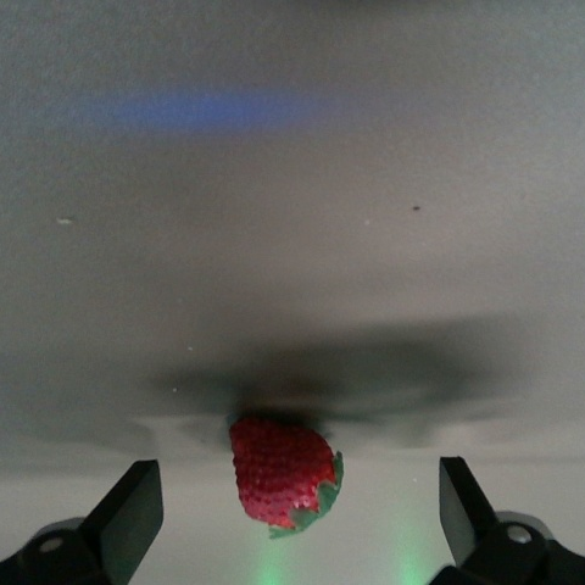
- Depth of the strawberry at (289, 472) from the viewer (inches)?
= 5.7
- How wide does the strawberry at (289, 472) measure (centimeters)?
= 3.4
